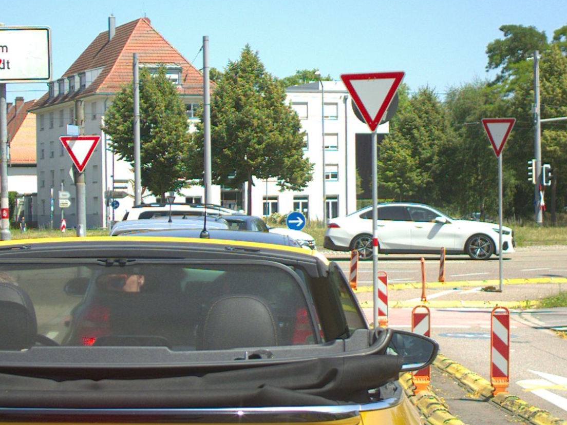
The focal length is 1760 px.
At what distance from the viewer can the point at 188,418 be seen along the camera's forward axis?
3651 millimetres

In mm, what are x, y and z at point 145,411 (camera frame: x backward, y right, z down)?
(-3658, -289, 413)

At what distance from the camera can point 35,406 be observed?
371cm

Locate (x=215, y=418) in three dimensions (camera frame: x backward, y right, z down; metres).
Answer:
(-3.66, -0.14, 0.42)

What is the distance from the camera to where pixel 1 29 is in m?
25.3

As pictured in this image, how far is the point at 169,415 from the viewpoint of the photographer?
3.62 meters

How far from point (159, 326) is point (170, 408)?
0.95 m

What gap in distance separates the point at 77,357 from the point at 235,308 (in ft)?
1.43

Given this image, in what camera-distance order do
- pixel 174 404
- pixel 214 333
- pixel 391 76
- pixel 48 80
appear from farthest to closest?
pixel 48 80
pixel 391 76
pixel 214 333
pixel 174 404

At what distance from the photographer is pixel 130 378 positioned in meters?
3.78

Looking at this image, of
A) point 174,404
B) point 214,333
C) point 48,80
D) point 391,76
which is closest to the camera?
point 174,404

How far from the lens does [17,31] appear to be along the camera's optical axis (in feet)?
83.3

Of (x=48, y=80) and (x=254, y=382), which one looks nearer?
(x=254, y=382)

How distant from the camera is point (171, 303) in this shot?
4629 millimetres

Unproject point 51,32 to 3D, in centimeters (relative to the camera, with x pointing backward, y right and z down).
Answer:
(-2548, -337, -261)

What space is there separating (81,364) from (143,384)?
82 centimetres

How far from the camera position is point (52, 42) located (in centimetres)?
2548

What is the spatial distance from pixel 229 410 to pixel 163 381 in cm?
21

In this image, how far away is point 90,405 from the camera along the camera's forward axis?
3653mm

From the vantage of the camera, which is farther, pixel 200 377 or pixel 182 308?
pixel 182 308

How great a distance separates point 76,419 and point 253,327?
109 cm

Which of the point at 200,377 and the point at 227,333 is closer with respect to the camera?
the point at 200,377

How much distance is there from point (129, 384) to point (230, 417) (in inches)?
10.2
